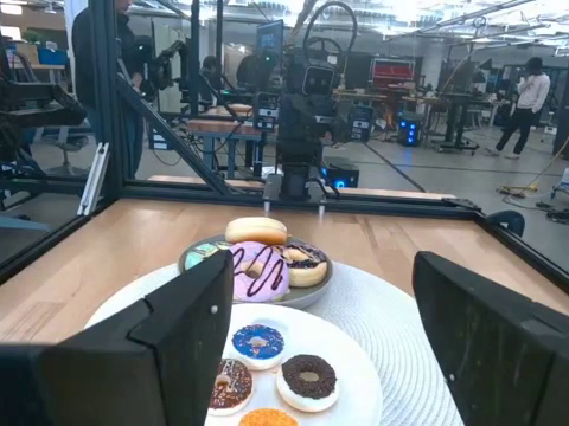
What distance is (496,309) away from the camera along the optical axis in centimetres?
7.3

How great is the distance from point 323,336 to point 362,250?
25.5cm

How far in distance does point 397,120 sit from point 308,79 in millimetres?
4661

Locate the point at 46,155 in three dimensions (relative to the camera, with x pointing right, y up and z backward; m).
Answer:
(-2.092, 0.506, -3.357)

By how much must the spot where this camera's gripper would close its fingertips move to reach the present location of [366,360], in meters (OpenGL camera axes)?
(0.060, -0.108, -0.219)

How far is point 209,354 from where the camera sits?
88mm

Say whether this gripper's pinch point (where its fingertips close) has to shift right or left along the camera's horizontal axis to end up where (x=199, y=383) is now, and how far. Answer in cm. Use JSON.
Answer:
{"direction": "left", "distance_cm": 2.9}

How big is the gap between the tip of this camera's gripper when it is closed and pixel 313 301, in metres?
0.340

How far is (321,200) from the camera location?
0.763 m

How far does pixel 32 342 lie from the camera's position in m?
0.355

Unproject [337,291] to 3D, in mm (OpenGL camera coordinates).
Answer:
(65, -97, -478)

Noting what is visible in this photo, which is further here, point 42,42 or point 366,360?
point 42,42

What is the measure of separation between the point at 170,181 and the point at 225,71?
2.024m

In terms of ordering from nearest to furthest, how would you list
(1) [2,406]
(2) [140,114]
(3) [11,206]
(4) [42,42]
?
(1) [2,406]
(2) [140,114]
(3) [11,206]
(4) [42,42]

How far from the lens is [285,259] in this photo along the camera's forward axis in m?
0.476

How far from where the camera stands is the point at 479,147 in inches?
197.28

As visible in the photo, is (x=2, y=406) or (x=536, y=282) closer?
(x=2, y=406)

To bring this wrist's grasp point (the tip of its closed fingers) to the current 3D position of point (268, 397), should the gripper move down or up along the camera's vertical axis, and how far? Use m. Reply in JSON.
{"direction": "down", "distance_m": 0.126}

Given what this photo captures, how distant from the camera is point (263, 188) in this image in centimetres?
81.8

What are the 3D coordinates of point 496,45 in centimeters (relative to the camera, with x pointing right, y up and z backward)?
(254.3, 201.5, -459.3)

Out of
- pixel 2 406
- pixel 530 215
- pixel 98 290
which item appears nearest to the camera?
pixel 2 406

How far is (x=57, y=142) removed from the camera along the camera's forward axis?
3.351 meters

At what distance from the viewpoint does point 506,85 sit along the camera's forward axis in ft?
15.402

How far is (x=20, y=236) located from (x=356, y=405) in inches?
104.86

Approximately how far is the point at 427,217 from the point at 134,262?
0.552 meters

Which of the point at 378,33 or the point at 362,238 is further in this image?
the point at 378,33

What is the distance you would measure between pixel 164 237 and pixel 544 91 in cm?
530.0
